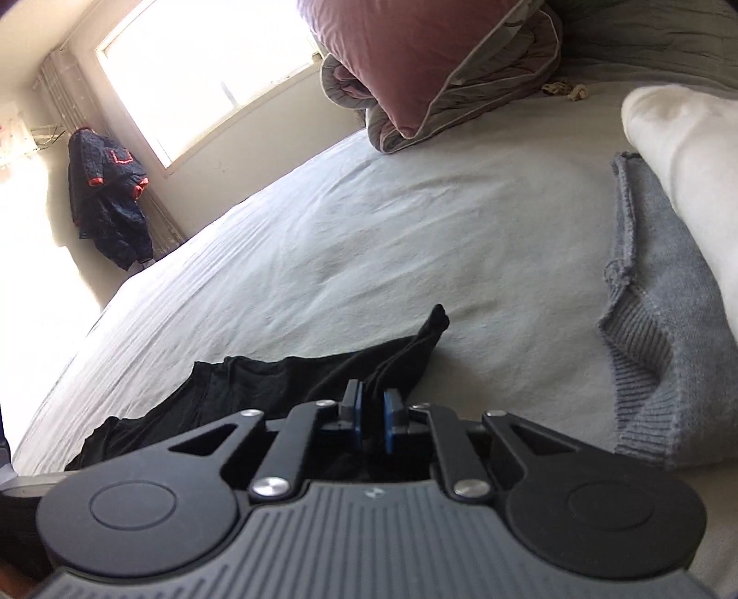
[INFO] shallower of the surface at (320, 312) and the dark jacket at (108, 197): surface at (320, 312)
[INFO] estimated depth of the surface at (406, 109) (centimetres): 46.2
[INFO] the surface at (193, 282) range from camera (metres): 0.654
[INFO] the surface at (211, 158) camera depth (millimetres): 2093
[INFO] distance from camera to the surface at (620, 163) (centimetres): 14.9
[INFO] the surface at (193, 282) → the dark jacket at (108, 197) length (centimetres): 195.4
